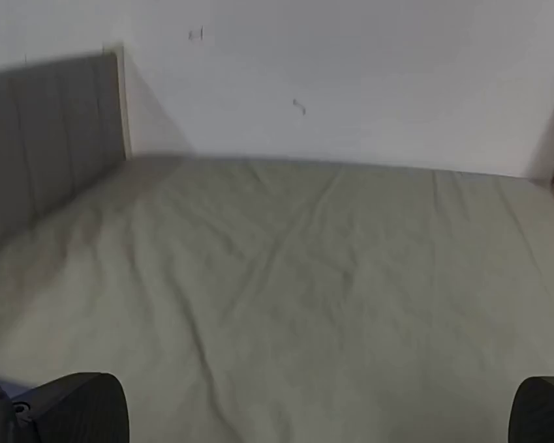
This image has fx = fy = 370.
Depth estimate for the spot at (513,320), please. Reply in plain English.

The spot at (513,320) sits about 47.2 cm away.

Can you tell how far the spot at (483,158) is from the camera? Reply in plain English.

Approximately 109.0 cm.

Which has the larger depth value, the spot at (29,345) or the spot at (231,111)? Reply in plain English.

The spot at (231,111) is farther.

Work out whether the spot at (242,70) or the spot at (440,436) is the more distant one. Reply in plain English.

The spot at (242,70) lies farther out.

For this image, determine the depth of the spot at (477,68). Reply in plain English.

I'd say 96.2 cm.

